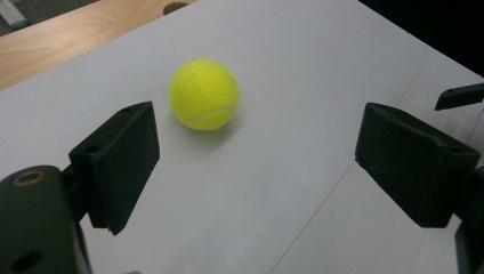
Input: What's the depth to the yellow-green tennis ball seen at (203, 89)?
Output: The depth is 20.7cm.
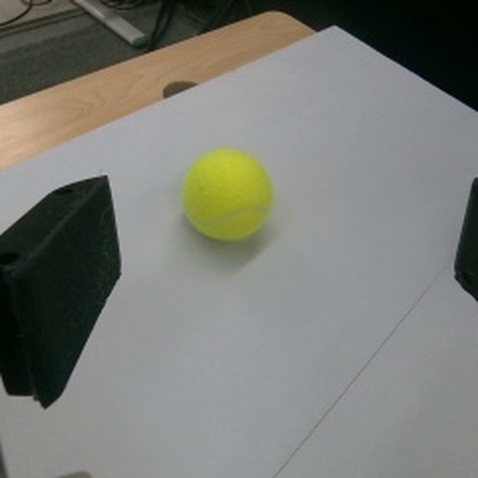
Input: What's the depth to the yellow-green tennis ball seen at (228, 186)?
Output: The depth is 28.8cm.
